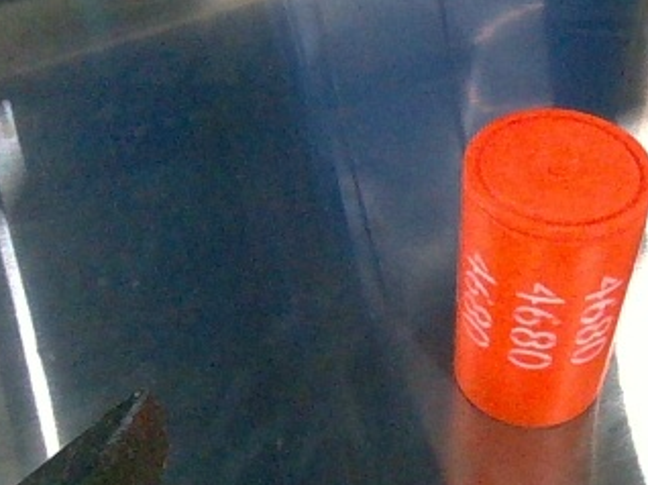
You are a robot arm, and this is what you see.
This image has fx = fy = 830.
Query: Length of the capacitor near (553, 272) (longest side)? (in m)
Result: 0.094
